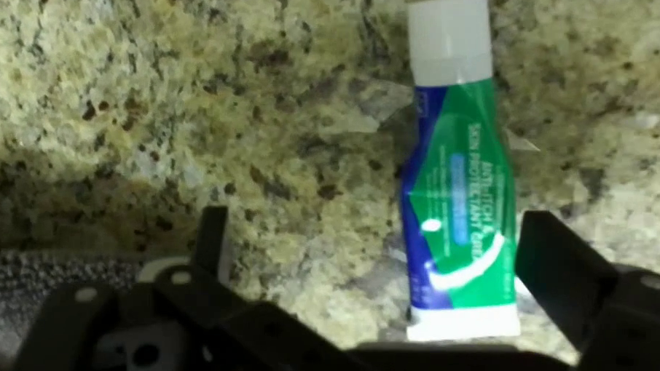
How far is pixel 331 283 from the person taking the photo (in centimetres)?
20.5

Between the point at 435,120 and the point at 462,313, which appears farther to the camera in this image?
the point at 462,313

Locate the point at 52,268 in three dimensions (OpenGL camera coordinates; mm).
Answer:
(-87, -26, -161)

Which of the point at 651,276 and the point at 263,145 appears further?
the point at 263,145

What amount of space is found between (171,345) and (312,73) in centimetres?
10.8

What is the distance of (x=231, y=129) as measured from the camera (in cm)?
19.5

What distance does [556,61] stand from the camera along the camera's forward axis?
176 millimetres

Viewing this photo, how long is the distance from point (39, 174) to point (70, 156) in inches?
0.67

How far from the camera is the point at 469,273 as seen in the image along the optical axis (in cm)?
18.2

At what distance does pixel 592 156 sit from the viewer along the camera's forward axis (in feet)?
0.60

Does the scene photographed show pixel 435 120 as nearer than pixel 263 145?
Yes

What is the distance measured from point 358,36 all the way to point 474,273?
0.288 feet

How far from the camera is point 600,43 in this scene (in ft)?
0.57

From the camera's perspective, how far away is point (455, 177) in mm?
171

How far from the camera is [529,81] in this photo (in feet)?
0.58

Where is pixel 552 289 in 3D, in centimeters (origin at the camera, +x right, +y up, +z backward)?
(5.8, -2.7, -14.9)

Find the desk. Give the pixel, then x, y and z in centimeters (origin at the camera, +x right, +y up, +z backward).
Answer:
(162, 66), at (-6.2, 4.4, -19.2)

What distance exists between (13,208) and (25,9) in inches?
3.25
